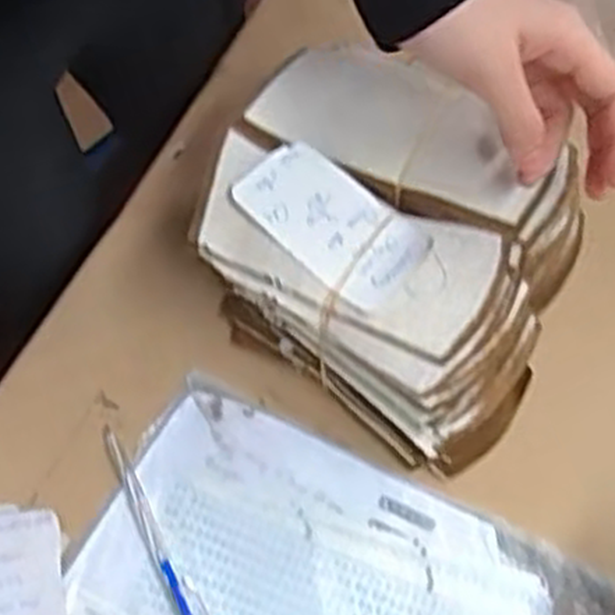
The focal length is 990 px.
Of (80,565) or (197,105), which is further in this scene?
(197,105)

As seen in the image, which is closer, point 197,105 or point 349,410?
point 349,410

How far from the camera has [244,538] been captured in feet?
1.685

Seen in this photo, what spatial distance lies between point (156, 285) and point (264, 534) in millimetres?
166

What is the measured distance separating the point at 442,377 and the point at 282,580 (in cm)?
13.8

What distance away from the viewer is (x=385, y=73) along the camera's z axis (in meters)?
0.545

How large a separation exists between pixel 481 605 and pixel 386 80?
0.282 metres

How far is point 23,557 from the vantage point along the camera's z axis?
0.506m

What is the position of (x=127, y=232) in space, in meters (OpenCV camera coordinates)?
(-0.111, -0.046, 0.608)

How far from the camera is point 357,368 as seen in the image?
0.485 m

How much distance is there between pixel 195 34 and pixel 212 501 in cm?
35.5

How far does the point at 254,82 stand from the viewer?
0.670 meters

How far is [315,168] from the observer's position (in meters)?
0.507

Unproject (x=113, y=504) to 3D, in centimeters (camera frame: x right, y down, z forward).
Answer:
(-10.4, 10.5, 52.2)

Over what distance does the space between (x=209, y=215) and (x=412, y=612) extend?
22.5cm

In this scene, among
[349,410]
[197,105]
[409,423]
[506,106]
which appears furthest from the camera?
[197,105]

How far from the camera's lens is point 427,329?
18.36 inches

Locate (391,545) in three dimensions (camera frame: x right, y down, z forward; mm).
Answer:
(44, 125, 512)

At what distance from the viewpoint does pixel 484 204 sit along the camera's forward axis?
19.64 inches

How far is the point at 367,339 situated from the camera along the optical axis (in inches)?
18.64

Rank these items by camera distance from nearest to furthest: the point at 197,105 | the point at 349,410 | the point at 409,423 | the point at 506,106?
1. the point at 506,106
2. the point at 409,423
3. the point at 349,410
4. the point at 197,105

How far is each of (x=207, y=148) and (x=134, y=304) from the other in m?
0.118

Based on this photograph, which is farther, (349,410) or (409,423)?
(349,410)
